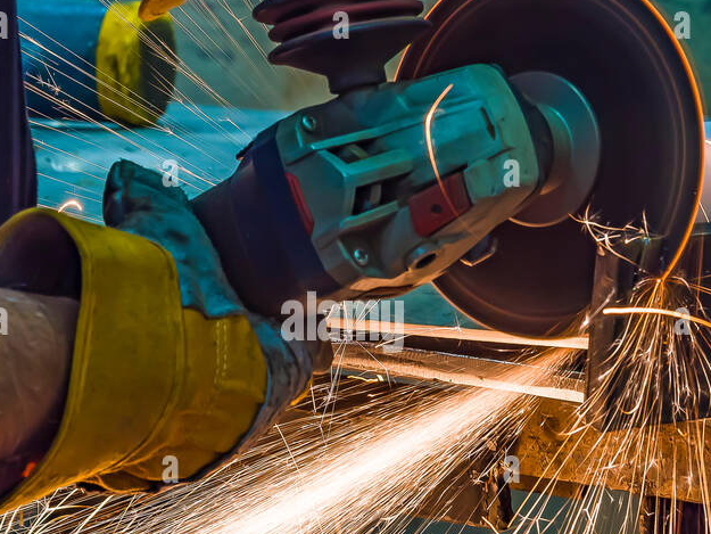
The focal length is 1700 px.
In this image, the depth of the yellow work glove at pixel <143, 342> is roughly 88.2 cm.
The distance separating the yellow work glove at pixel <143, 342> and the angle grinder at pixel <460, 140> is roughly 22.3 cm.
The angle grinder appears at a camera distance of 96.7 cm.
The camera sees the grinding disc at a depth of 108.9 cm.
